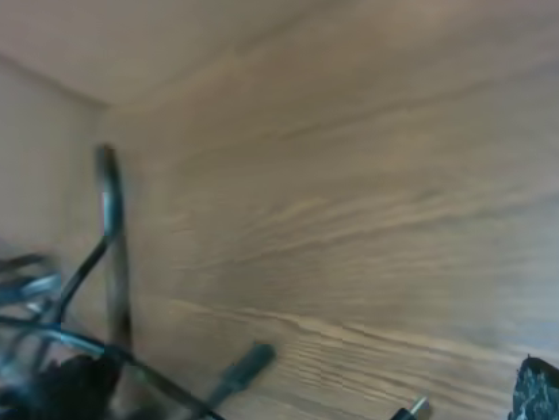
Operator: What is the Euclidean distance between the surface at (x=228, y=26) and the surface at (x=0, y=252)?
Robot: Measured in 3D, the distance from the surface at (x=228, y=26) to the surface at (x=0, y=252) is 640 mm.
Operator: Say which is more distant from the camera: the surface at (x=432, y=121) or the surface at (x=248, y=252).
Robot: Between the surface at (x=248, y=252) and the surface at (x=432, y=121), the one that lies farther from the camera is the surface at (x=248, y=252).
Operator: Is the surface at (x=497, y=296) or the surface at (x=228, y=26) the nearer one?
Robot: In the depth comparison of the surface at (x=497, y=296) and the surface at (x=228, y=26), the closer one is the surface at (x=497, y=296).
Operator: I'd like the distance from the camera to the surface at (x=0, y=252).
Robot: From where the picture was taken, the surface at (x=0, y=252) is about 896 mm away.
